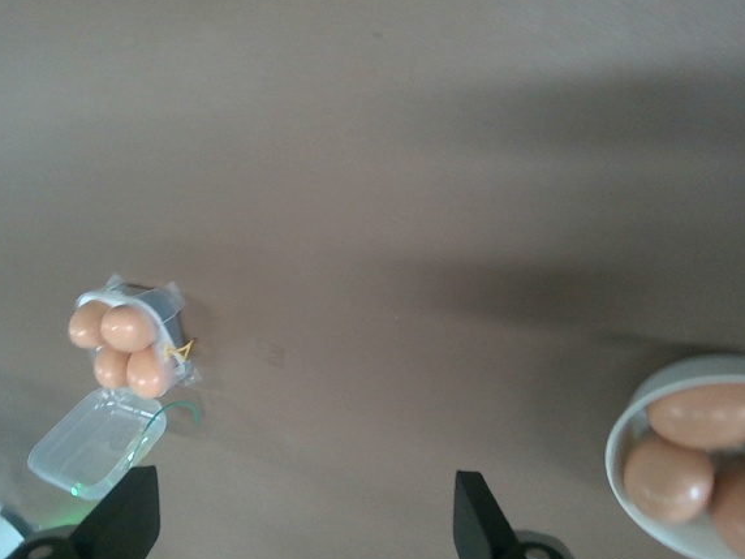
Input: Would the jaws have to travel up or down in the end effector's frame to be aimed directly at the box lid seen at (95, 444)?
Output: down
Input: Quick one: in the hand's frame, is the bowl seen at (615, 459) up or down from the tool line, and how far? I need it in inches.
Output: down: 1.8
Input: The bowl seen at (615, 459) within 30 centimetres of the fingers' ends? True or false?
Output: True.
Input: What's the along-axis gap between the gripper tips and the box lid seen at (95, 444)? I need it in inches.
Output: 11.8
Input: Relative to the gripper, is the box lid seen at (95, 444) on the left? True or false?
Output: True.
